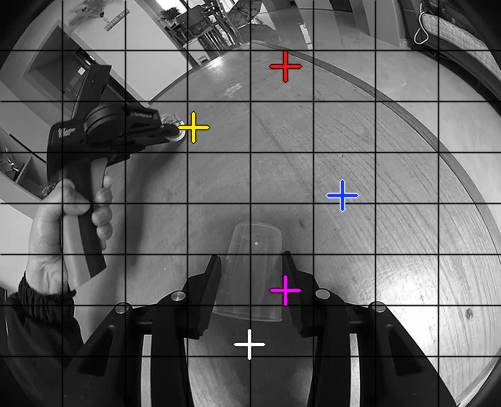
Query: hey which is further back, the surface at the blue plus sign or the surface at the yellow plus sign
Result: The surface at the yellow plus sign.
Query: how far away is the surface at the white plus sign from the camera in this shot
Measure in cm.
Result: Roughly 11.3 cm.
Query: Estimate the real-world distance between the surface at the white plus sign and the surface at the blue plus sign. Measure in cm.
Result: Roughly 12.6 cm.
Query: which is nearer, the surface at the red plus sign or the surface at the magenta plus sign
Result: The surface at the magenta plus sign.
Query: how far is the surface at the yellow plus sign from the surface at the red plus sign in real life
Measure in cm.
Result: Roughly 16.9 cm.
